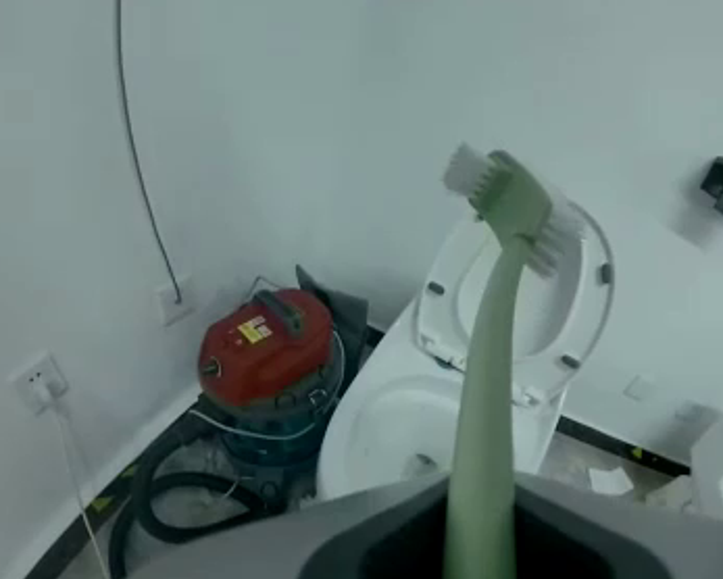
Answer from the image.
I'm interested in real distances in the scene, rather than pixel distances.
Measure the straight-line distance from point 657,321 to point 403,530. Roughly is fine. Write numbers in words. Answer: One hundred five centimetres
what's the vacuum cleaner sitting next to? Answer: It's on the floor next to the toilet, in the corner of the room.
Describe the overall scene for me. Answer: The gripper is holding up a green brush with pale bristles in a white-walled corner. A white toilet with its seat raised is behind it, and a red-topped vacuum with a black hose is to the left. Cables run along the left wall, one of them plugged into an outlet.
Can you measure the handle seen at 478,480 to point 592,94? Roughly is fine. Write numbers in words. Answer: Eighty-nine centimetres
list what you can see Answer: I can see a brush, a toilet, a vacuum cleaner with a hose, wall outlets, cables, and part of the gripper.
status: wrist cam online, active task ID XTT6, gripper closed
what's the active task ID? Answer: The active task ID is XTT6.
Could you estimate how far the handle seen at 478,480 is from the camera? Roughly is fine. Write numbers in words. Answer: Eight centimetres
Quick one: depth of point 536,292? Roughly is fine. Write numbers in words. Answer: Fifty-six centimetres
